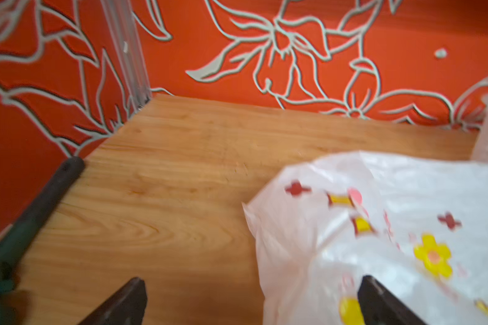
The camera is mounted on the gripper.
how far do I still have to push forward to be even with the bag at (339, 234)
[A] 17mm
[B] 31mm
B
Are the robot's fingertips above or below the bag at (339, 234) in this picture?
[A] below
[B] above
A
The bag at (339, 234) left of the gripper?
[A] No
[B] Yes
A
